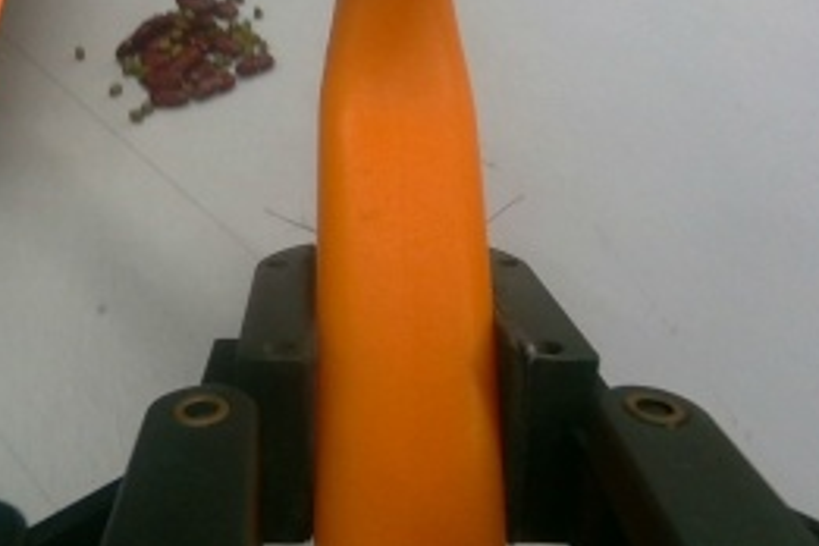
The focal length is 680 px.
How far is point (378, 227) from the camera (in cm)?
9.0
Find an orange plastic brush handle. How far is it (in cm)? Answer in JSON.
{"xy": [412, 528], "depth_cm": 7.6}
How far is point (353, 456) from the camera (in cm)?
7.9
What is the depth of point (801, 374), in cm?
20.1
